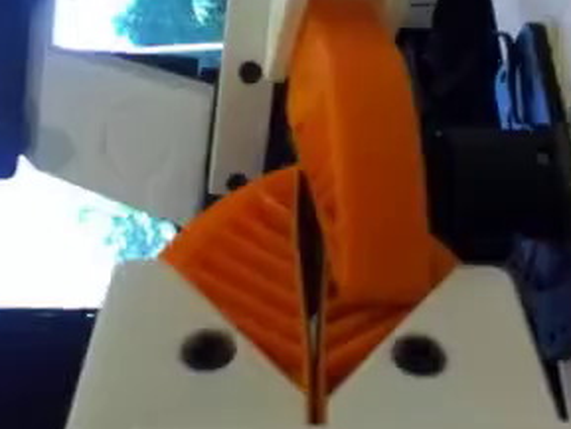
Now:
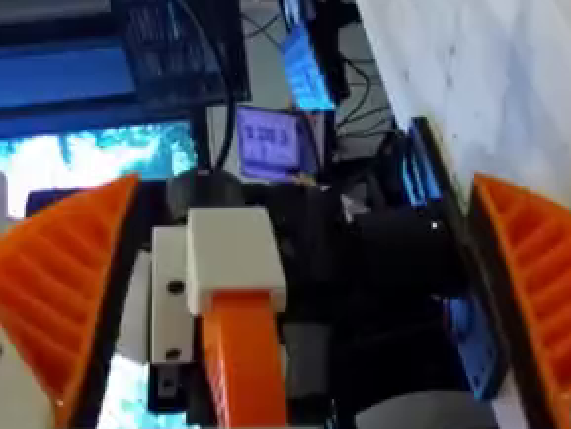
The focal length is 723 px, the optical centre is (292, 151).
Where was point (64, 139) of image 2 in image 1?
out of view
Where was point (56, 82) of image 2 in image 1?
out of view
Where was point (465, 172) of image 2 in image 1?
out of view
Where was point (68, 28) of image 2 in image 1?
out of view
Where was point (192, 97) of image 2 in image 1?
out of view
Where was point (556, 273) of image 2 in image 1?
on the gripper
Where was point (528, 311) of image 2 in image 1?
on the gripper
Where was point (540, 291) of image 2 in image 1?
on the gripper
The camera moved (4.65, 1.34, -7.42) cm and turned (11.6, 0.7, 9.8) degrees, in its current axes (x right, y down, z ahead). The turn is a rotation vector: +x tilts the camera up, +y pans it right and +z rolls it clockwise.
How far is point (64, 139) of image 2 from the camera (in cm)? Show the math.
Match in image 1: out of view, so can't triangulate
Estimated depth ≈ 355.5 cm
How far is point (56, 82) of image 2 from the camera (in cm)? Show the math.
Match in image 1: out of view, so can't triangulate
Estimated depth ≈ 359.2 cm
